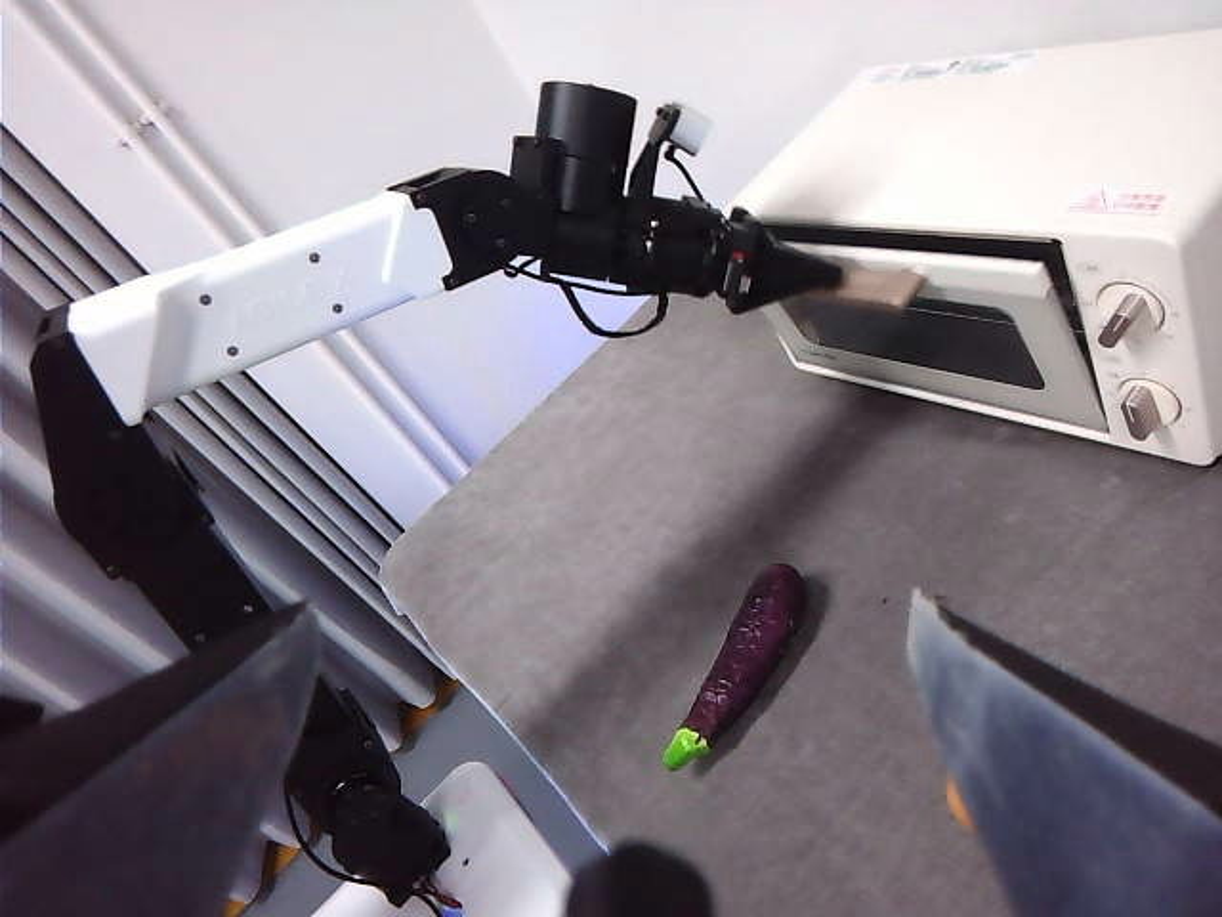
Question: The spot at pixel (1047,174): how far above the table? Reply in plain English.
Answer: Measured up from the table, the spot at pixel (1047,174) is at 205 mm.

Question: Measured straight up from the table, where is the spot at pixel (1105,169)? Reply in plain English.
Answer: Measured up from the table, the spot at pixel (1105,169) is at 204 mm.

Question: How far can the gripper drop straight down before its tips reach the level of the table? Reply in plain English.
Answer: To bring its tips level with the table, the hand must descend 417 mm.

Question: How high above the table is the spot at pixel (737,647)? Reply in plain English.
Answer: Relative to the table, the height of the spot at pixel (737,647) is 33 mm.

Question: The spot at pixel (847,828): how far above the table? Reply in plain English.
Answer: Relative to the table, the height of the spot at pixel (847,828) is 0 mm.

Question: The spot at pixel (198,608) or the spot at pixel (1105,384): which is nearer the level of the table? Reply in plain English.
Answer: Of the spot at pixel (198,608) and the spot at pixel (1105,384), the spot at pixel (1105,384) is lower.

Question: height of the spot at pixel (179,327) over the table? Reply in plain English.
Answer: Measured up from the table, the spot at pixel (179,327) is at 406 mm.

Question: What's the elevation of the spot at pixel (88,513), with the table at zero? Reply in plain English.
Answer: Measured up from the table, the spot at pixel (88,513) is at 357 mm.

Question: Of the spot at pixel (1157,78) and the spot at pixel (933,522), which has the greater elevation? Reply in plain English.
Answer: Of the spot at pixel (1157,78) and the spot at pixel (933,522), the spot at pixel (1157,78) is higher.

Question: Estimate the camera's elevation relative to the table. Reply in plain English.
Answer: The camera is 511 mm above the table.

